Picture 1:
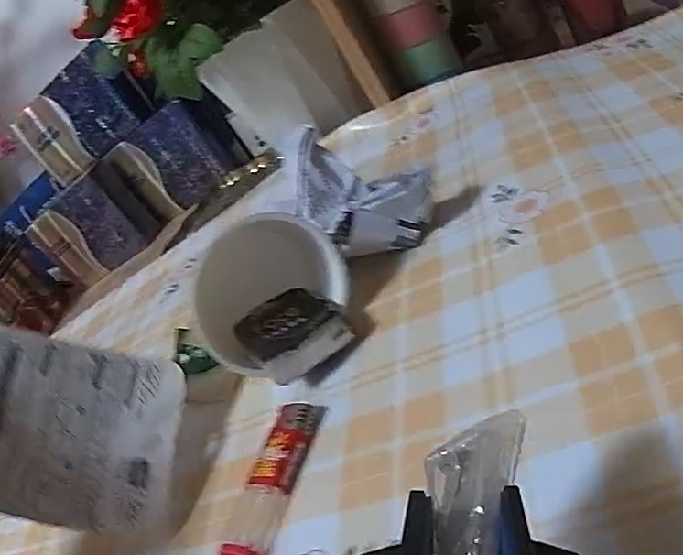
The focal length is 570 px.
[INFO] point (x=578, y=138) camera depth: 13.4 inches.
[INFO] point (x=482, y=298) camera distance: 10.6 inches.
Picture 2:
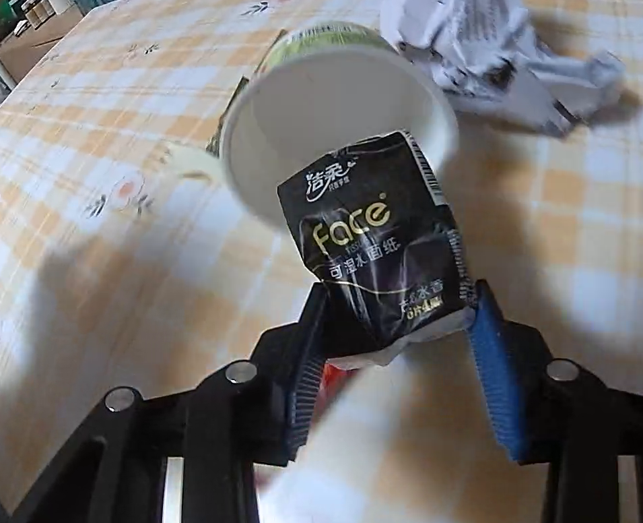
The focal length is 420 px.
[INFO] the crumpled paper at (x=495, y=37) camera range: 6.4 inches.
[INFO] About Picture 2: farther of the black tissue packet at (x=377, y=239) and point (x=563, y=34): Point (x=563, y=34).
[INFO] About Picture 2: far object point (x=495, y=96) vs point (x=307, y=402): Point (x=495, y=96).
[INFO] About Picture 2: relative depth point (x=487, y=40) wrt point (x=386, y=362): 1.6 inches.
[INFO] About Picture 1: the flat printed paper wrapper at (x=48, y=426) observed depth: 10.2 inches.
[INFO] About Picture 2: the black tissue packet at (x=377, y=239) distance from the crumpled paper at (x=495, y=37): 5.0 inches.
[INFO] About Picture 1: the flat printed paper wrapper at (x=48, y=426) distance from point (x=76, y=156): 29.0 inches.
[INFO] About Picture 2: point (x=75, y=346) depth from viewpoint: 8.0 inches.
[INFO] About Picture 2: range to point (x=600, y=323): 5.0 inches.
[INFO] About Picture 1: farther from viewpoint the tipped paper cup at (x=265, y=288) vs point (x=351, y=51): Point (x=351, y=51).
